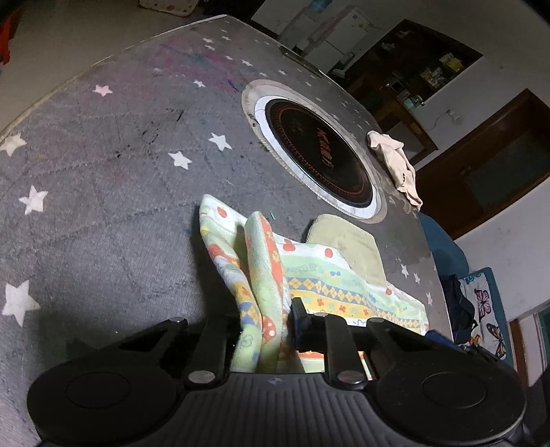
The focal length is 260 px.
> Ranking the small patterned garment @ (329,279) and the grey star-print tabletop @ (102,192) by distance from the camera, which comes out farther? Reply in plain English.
Between the small patterned garment @ (329,279) and the grey star-print tabletop @ (102,192), the greater distance from the camera belongs to the small patterned garment.
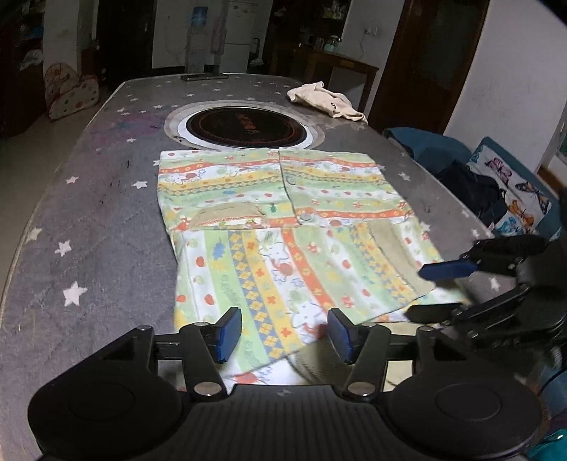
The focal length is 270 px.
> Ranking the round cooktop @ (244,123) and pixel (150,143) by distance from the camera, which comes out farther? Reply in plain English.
Between the round cooktop @ (244,123) and pixel (150,143), the greater distance from the camera belongs to the round cooktop @ (244,123).
